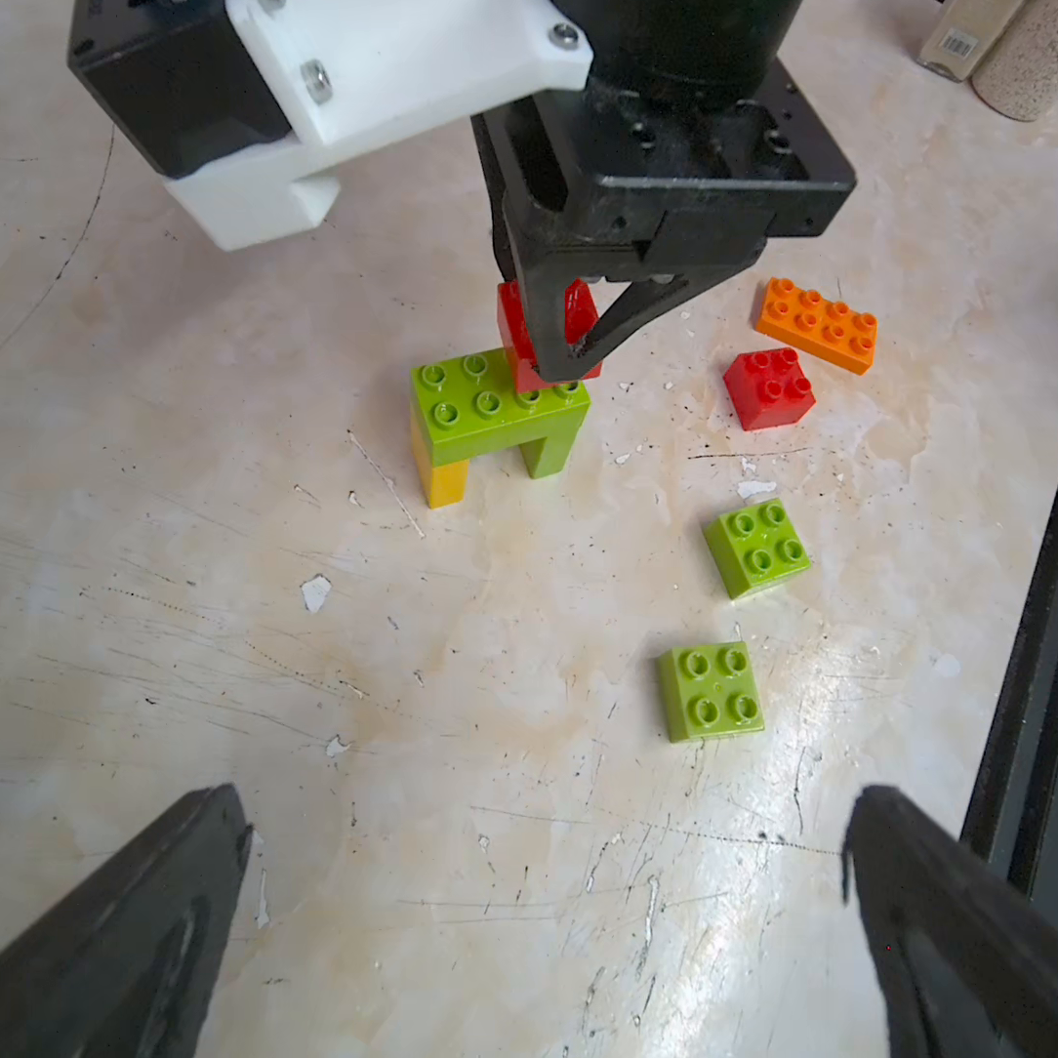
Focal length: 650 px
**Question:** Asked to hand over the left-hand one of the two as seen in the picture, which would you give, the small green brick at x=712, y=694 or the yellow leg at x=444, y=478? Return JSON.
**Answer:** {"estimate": "the yellow leg"}

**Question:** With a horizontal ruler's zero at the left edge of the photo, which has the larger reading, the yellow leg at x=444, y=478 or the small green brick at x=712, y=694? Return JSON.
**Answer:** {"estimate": "the small green brick"}

